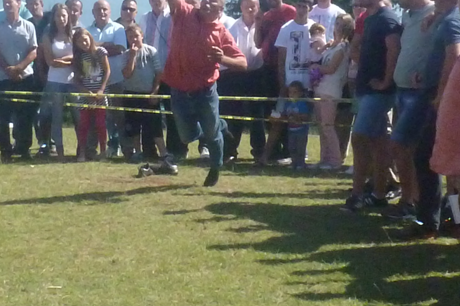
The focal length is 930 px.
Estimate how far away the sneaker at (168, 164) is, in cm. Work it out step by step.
Edges: (168, 154), (168, 174)
Real size across the line of sight ≈ 24.0 cm
Size in the image = 174 − 154 = 20 px
Distance from the camera = focal length × real size ÷ size in the image = 930 × 24.0 ÷ 20 = 1116.0 cm
